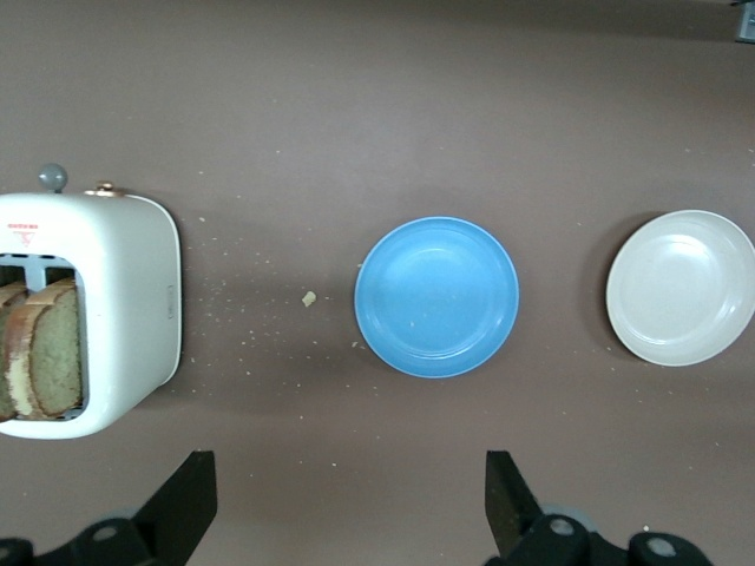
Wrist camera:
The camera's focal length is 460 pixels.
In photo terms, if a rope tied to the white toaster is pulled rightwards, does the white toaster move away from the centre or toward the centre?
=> toward the centre
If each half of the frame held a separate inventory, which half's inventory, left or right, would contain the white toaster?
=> left
